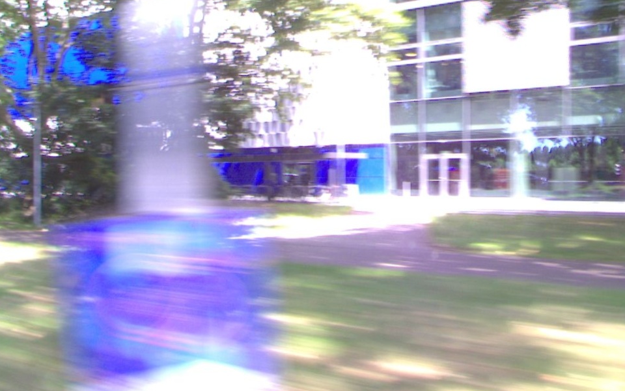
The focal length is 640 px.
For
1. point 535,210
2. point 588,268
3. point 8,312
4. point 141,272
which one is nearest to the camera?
point 141,272

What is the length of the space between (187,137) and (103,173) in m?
33.0

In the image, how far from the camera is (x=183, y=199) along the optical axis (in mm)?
2810

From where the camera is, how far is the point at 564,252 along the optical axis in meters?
13.4

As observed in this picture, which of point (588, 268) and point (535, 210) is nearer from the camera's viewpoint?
point (588, 268)

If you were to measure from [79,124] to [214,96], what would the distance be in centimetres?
546

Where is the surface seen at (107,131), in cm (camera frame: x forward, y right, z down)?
(2515, -760, -231)

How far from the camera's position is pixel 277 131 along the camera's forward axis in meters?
41.0

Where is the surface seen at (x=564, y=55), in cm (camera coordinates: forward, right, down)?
(2926, 1206, -646)

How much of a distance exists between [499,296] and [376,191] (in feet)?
96.0

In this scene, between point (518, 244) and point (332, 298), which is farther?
point (518, 244)

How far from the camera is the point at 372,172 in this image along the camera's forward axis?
36600 mm

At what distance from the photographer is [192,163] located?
2.83 meters

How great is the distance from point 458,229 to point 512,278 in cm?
883

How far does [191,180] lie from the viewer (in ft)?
9.05

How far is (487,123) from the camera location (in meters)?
44.2

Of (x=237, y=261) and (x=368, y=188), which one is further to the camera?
(x=368, y=188)

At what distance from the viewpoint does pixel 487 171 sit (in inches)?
1895

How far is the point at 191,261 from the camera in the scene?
8.68ft

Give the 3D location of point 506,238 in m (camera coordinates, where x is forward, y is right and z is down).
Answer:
(16.69, 5.20, 1.11)

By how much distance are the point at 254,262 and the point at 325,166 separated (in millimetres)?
36150

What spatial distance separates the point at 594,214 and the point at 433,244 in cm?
1020

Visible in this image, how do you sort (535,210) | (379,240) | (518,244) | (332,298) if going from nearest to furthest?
(332,298) < (518,244) < (379,240) < (535,210)
